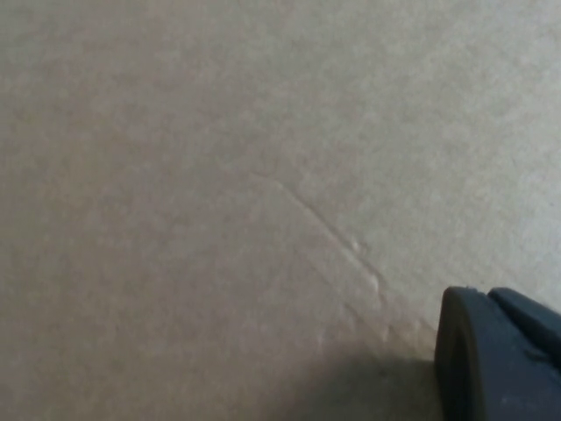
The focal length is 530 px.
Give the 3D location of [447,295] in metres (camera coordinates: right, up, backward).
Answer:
(0.037, -0.017, -0.116)

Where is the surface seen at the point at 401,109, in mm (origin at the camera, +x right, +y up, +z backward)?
(36, 31, -151)

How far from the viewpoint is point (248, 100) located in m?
0.146

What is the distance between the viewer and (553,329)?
3.56 inches

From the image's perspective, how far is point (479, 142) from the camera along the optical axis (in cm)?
14.8

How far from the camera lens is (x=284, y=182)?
0.443ft

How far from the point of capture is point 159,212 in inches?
5.01

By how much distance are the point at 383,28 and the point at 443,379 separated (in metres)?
0.106

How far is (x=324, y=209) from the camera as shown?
5.23 inches

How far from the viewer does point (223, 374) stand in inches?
4.44

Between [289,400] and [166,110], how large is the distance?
7.9cm

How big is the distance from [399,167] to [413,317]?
0.041 m

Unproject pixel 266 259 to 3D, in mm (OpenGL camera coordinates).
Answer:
(-2, -10, -125)

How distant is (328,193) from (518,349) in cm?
6.0

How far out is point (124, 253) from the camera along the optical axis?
0.399 ft

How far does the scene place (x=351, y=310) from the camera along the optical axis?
0.401ft

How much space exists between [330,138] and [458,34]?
60 mm

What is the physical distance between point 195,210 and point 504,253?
0.077m
